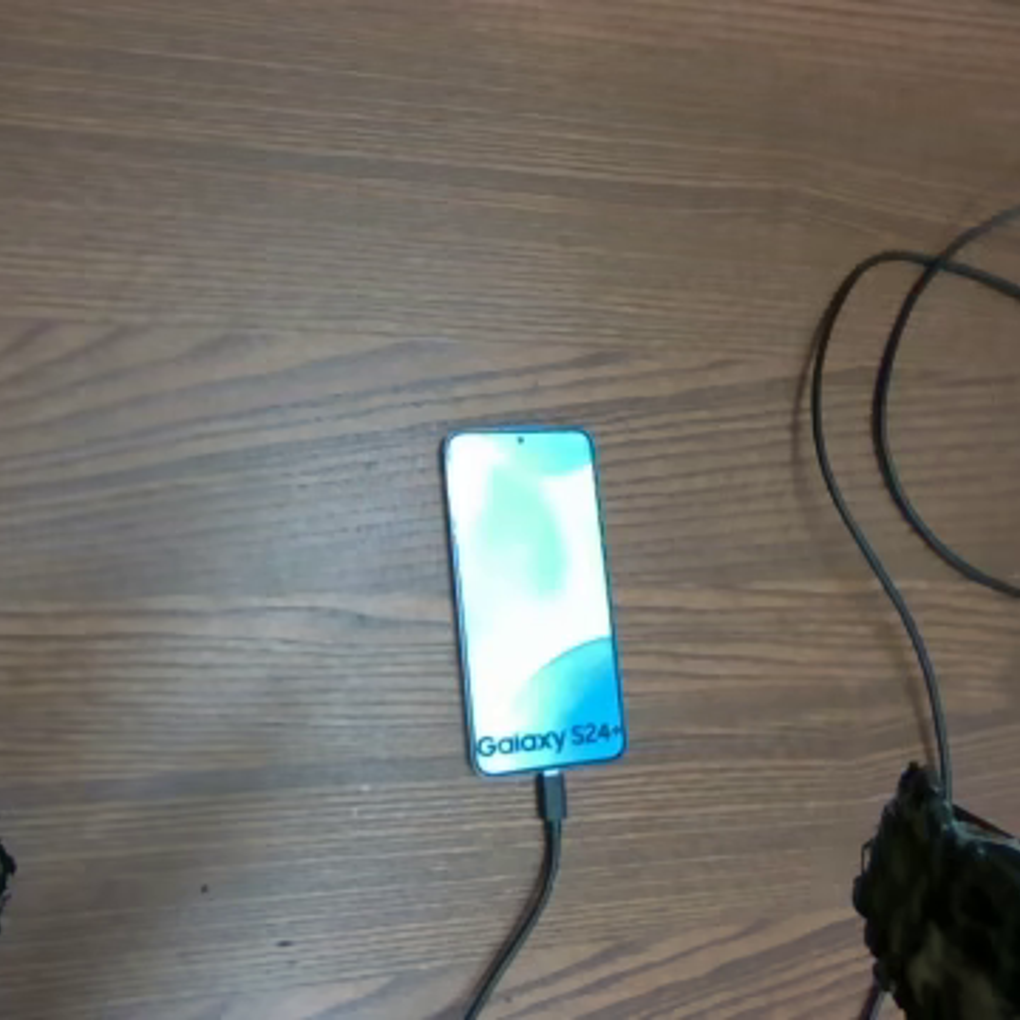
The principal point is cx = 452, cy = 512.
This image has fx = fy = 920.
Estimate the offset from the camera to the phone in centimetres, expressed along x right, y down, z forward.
[3.5, 0.8, 43.2]
